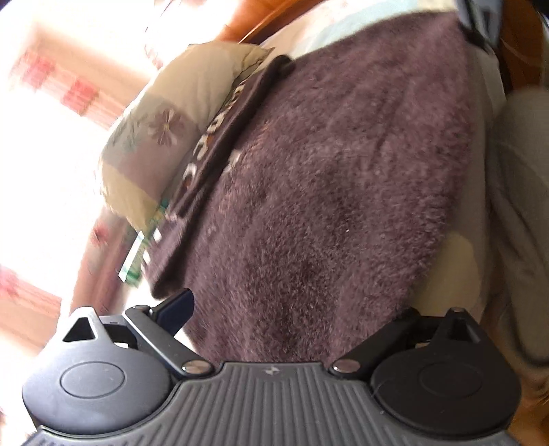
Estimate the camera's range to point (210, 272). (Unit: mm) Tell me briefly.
Approximately 249 millimeters.
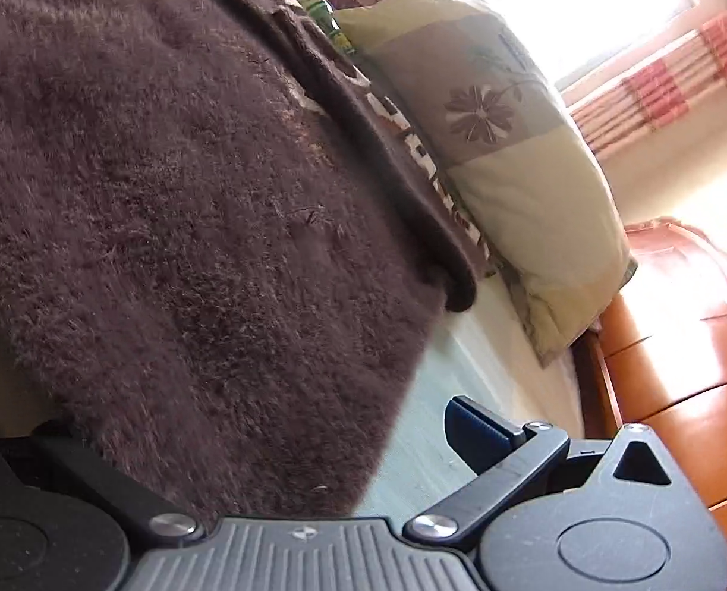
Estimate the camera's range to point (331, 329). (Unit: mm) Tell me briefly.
Approximately 217 millimeters.
